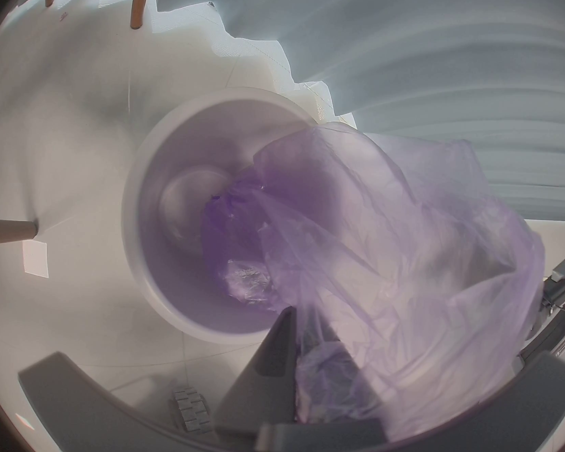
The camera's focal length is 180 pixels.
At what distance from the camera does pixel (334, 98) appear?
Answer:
~462 mm
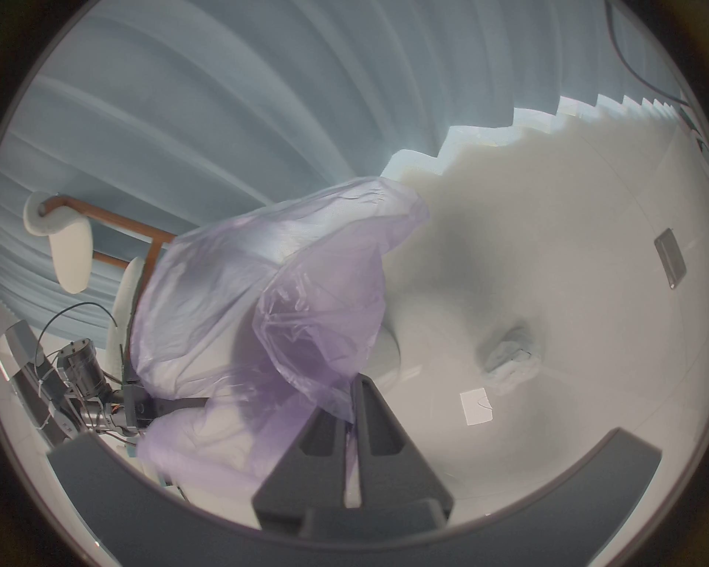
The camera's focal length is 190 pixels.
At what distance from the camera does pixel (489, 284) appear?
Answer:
~291 mm
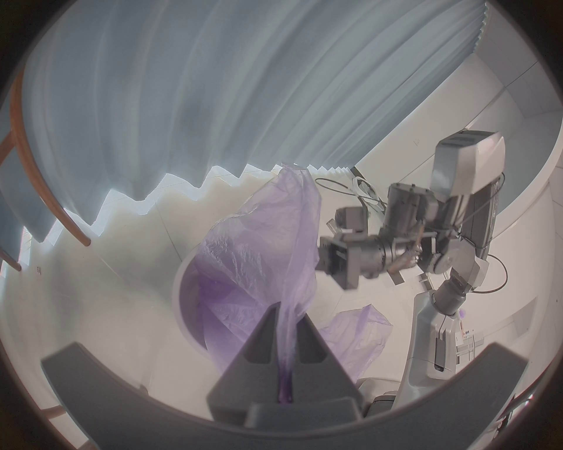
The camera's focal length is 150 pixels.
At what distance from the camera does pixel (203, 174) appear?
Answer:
~467 mm
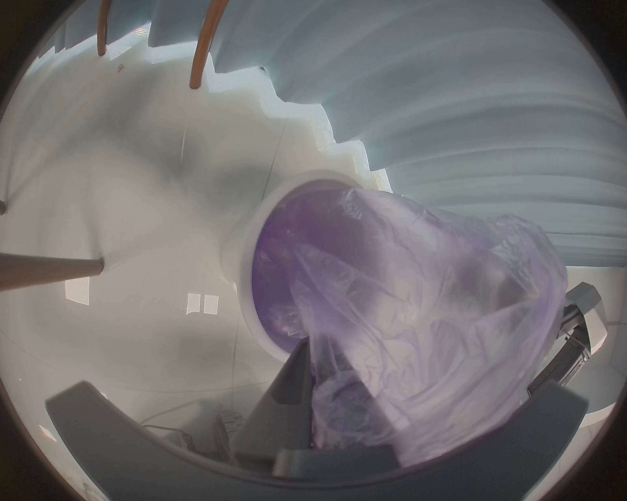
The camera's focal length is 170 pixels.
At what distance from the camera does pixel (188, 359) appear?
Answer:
~258 mm
